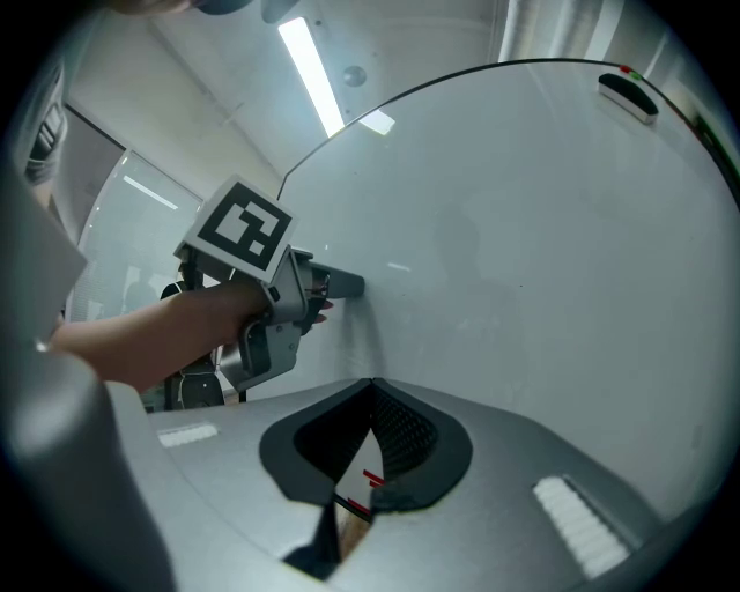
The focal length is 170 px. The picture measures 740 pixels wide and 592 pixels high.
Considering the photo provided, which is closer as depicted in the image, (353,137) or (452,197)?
(452,197)

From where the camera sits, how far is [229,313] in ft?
0.382

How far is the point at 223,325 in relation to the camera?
11.6 centimetres

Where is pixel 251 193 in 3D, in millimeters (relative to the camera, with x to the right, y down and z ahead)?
(-85, -70, 100)

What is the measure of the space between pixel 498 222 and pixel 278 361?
10.32 inches

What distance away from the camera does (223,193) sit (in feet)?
0.280

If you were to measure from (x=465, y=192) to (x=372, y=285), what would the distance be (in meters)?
0.171

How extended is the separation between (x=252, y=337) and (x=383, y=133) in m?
0.438

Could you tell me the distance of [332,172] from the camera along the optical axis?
0.376 m

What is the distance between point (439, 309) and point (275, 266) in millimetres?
162

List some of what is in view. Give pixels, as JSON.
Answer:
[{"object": "whiteboard", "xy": [531, 231]}]

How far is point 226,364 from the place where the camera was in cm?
12.9

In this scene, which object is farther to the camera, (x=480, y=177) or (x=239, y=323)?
(x=480, y=177)

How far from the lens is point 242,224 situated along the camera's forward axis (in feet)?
0.316

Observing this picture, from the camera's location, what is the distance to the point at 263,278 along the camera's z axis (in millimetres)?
108

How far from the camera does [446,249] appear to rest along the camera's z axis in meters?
0.189

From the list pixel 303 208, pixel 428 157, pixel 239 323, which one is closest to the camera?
pixel 239 323

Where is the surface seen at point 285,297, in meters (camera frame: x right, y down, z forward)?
(-0.067, 0.004, 0.126)
